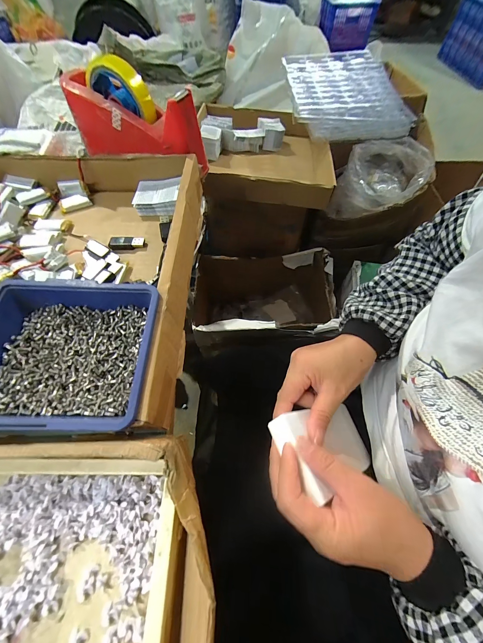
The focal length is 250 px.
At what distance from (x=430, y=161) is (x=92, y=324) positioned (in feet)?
2.836

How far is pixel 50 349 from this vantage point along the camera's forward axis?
225 mm

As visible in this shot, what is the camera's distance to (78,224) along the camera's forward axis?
351 mm

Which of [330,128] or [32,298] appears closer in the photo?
[32,298]

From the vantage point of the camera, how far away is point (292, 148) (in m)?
0.760

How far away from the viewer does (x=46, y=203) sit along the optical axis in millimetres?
356

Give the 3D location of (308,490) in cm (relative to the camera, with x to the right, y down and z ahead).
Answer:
(5.2, 13.3, 19.5)

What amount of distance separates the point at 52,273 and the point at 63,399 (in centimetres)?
15.5

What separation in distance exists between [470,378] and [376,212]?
2.103ft

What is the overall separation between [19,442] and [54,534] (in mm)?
71

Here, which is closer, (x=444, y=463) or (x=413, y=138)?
(x=444, y=463)

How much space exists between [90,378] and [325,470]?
0.207 meters

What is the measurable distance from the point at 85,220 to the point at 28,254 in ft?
0.306

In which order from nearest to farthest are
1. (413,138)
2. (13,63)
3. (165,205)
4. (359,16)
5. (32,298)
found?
1. (32,298)
2. (165,205)
3. (413,138)
4. (13,63)
5. (359,16)

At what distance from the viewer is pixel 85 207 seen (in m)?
0.359

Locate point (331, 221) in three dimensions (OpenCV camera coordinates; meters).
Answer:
(0.256, -0.284, 0.707)

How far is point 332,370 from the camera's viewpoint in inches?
9.66

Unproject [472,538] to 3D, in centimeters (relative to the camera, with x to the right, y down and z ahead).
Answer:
(15.4, 14.4, 16.6)

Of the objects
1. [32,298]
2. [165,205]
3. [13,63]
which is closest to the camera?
[32,298]

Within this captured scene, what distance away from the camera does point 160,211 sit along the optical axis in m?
0.349

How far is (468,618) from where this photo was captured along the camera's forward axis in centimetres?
14.9

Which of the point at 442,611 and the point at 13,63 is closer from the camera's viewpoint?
the point at 442,611

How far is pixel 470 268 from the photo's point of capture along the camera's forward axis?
197mm
